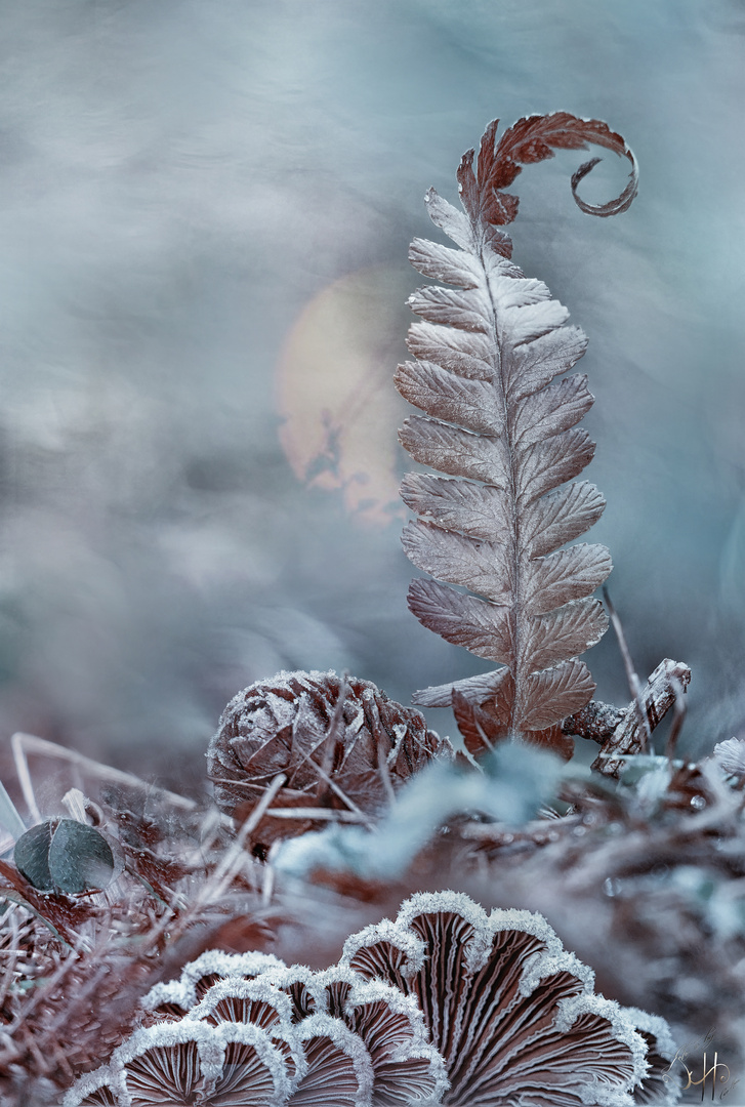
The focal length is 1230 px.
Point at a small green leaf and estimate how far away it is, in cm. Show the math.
Position in the image: (65, 857)
Edge pixels: (15, 850), (113, 863)
Apparent size = sqrt((113 - 15)**2 + (863 - 850)**2) = 99 px
Physical size ~ 1.0 cm
Depth = focal length * physical size / apparent size = 1230 * 1.0 / 99 = 12.4 cm
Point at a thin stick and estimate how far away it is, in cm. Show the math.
Position in the image: (630, 675)
Edge pixels: (606, 588), (652, 751)
Apparent size = sqrt((652 - 606)**2 + (751 - 588)**2) = 169 px
Physical size ~ 2.0 cm
Depth = focal length * physical size / apparent size = 1230 * 2.0 / 169 = 14.6 cm
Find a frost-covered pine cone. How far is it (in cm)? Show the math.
Position in the image: (316, 750)
Edge pixels: (209, 766), (446, 739)
Apparent size = sqrt((446 - 209)**2 + (766 - 739)**2) = 239 px
Physical size ~ 2.6 cm
Depth = focal length * physical size / apparent size = 1230 * 2.6 / 239 = 13.4 cm
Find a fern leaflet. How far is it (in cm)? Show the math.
Position in the image: (501, 453)
Edge pixels: (497, 121), (506, 736)
Apparent size = sqrt((506 - 497)**2 + (736 - 121)**2) = 615 px
Physical size ~ 7.0 cm
Depth = focal length * physical size / apparent size = 1230 * 7.0 / 615 = 14.0 cm
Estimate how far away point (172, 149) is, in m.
0.15
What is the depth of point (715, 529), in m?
0.15
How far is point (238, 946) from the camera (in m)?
0.13
